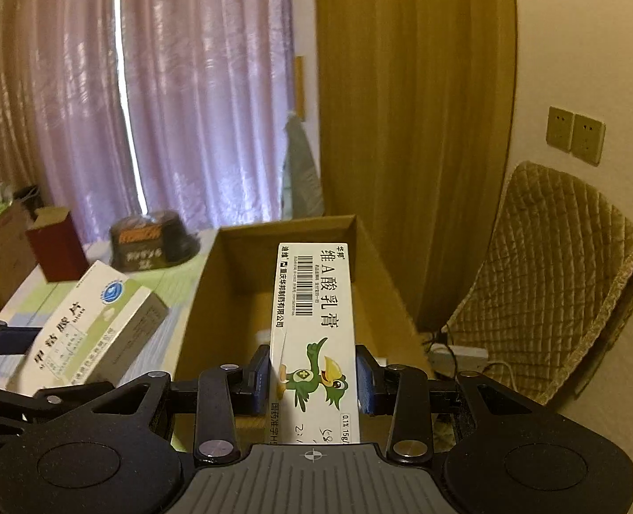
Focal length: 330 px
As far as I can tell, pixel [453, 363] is 74.0 cm from the camera.
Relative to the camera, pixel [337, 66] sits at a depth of 61.4 cm.
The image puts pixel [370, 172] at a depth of 74.5 cm.
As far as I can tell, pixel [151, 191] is 150.6 cm from the camera.
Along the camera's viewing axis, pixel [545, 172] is 56.9 cm out.
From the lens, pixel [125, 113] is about 128.0 cm away.
